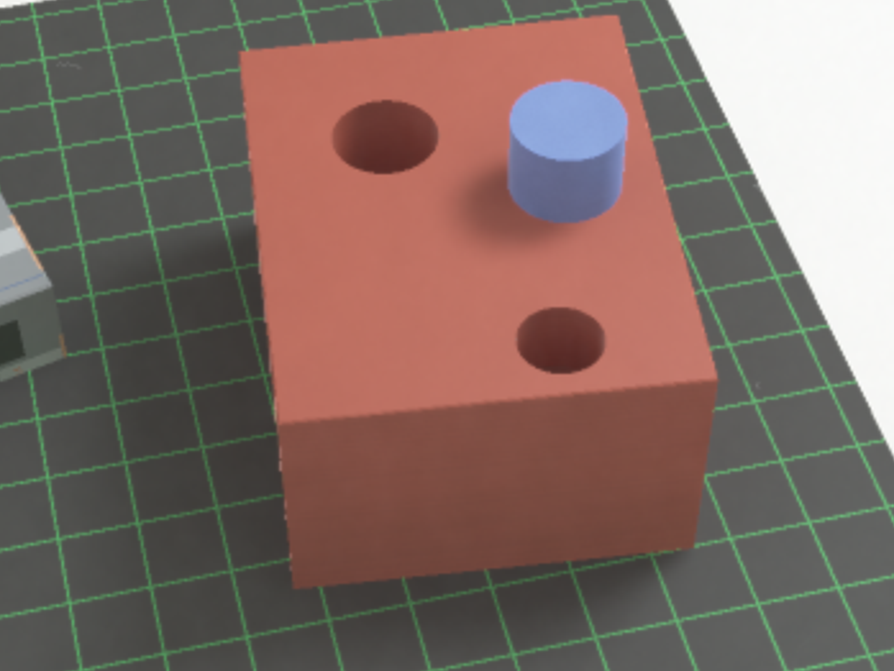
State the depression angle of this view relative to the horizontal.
About 48°.
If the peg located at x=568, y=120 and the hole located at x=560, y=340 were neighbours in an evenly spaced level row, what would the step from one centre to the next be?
About 5.7 cm.
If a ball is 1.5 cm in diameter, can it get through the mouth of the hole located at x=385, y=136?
Yes.
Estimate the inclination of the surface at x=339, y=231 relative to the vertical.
About 90°.
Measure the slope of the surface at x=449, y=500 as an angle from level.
About 90°.
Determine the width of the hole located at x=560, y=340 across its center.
About 2.3 cm.
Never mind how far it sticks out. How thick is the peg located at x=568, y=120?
About 3.1 cm.
